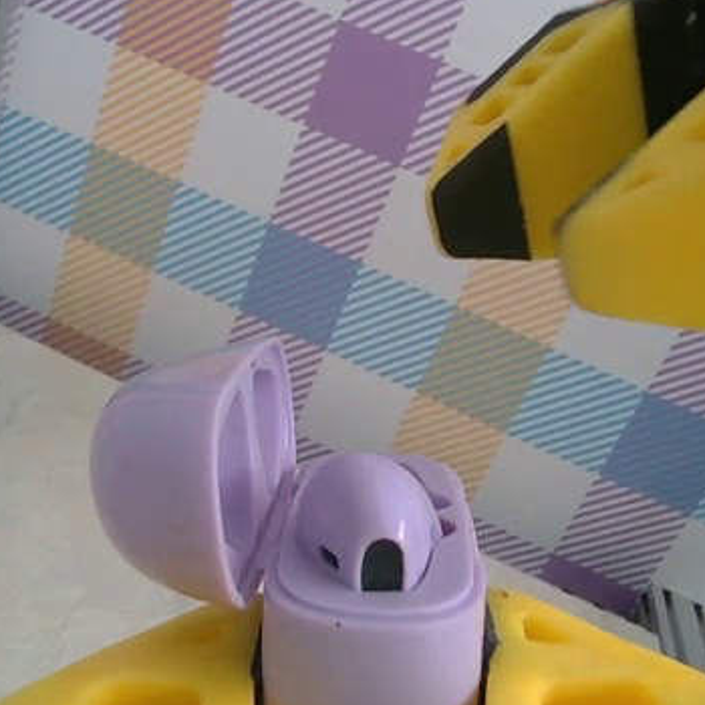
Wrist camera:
### Tapping the lid on its left edge sends it which way, away from the centre or toward the centre of the image?
toward the centre

### If the aim is to nudge the lid so it ends up nearer the lilac earbud seen at (x=369, y=524), should the gripper contact the lid on its right or left side from the camera's perspective?
left

